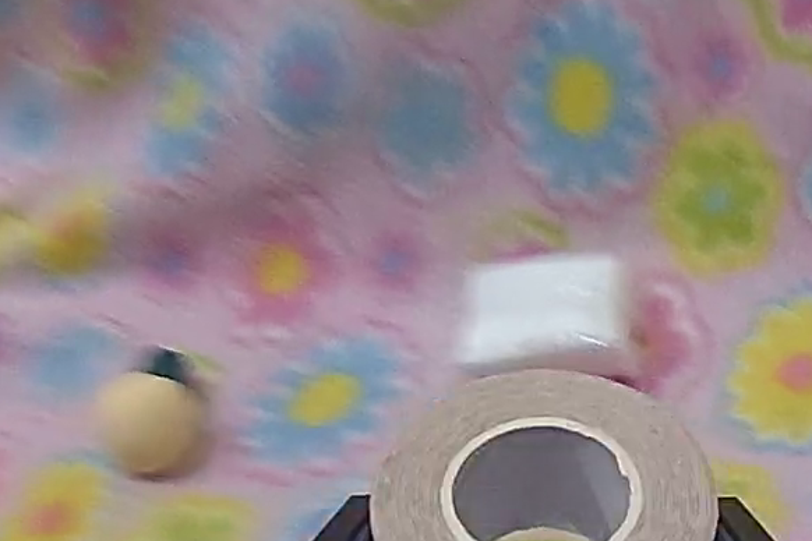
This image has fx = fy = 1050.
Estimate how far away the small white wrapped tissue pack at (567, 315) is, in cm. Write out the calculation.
Real size ≈ 6.4 cm
Opposite edges: (459, 312), (634, 317)
Size in pixels = √((634 - 459)² + (317 - 312)²) = 175 px
Distance = focal length × real size / size in pixels = 1050 × 6.4 / 175 = 38.4 cm
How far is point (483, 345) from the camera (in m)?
0.365
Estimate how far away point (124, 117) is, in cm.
47.8
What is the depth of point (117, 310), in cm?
45.9
